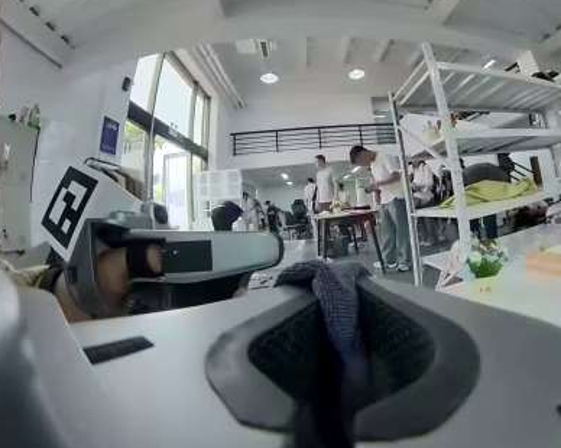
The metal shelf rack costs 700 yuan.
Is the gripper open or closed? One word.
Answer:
Closed
Can you tell how far the cloth at x=334, y=315 is from the camera? No need to be exact.
Answer:
0.1m
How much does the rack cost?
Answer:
700 yuan
How far into the scene is the pot at x=485, y=263, counting from the camera? No need to be exact.
Answer:
0.5m
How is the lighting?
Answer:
The room is brightly lit, with daylight coming through tall windows.
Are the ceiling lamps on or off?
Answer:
The ceiling lamps are on.
